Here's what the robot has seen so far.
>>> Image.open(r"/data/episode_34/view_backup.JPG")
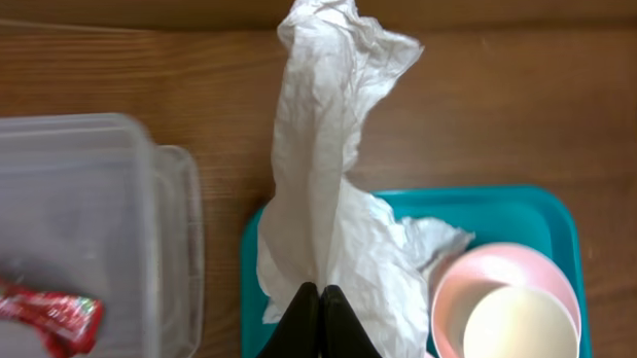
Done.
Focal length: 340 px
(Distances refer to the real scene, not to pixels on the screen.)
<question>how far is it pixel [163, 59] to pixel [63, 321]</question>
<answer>That's roughly 0.243 metres.</answer>
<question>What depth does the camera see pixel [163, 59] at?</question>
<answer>About 0.321 metres from the camera.</answer>
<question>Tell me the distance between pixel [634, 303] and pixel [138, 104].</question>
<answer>About 0.507 metres, straight-line.</answer>
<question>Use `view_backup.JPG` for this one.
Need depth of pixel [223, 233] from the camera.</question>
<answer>The camera is 0.305 metres from pixel [223, 233].</answer>
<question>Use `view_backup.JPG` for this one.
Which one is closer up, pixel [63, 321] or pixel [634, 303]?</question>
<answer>That's pixel [63, 321].</answer>
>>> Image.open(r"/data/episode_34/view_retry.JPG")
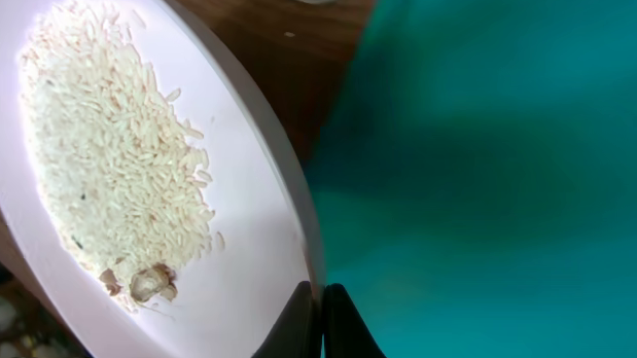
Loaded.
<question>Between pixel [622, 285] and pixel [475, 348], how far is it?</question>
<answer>approx 0.089 metres</answer>
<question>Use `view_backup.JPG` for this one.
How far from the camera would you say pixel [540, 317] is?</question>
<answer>Estimated at 0.215 metres.</answer>
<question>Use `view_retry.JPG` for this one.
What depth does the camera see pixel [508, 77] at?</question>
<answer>Its depth is about 0.174 metres.</answer>
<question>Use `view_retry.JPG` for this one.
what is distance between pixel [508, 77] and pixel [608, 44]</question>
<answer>About 0.042 metres apart.</answer>
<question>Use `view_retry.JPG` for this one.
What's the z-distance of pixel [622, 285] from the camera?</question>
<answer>The camera is 0.173 metres from pixel [622, 285].</answer>
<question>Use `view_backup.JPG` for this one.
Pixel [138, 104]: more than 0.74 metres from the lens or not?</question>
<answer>No</answer>
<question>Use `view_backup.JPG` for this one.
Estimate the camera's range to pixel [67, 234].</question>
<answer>0.296 metres, roughly.</answer>
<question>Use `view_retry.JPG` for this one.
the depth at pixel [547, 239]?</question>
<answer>I'd estimate 0.183 metres.</answer>
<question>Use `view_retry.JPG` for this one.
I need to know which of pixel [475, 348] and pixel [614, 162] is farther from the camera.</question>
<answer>Pixel [475, 348], I'd say.</answer>
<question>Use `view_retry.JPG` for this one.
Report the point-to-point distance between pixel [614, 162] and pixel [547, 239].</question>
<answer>Around 0.050 metres, point to point.</answer>
